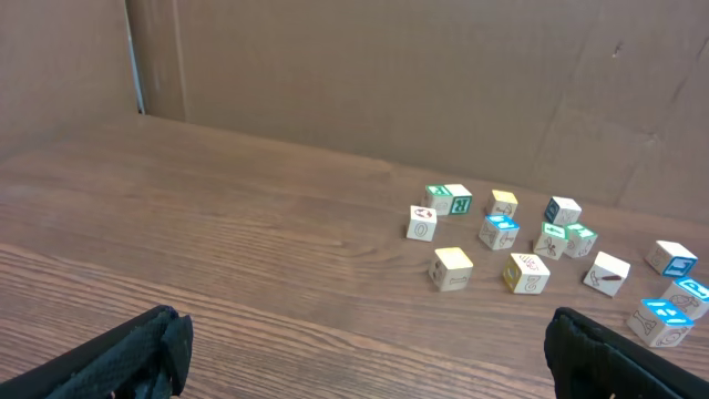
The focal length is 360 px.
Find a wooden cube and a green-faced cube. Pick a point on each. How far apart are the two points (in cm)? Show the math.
Wooden cube: at (451, 265), depth ≈ 34.8 cm
Green-faced cube: at (582, 236), depth ≈ 42.4 cm
Difference in the image plane ≈ 17.8 cm
Depth difference = 42.4 - 34.8 = 7.6 cm
Total distance = √(difference in the image plane² + depth difference²) = √(17.8² + 7.6²) = 19.4 cm
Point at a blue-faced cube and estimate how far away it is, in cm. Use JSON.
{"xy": [658, 321], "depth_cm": 32.0}
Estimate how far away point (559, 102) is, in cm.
53.5
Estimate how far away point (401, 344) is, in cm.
29.9
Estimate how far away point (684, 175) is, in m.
0.546
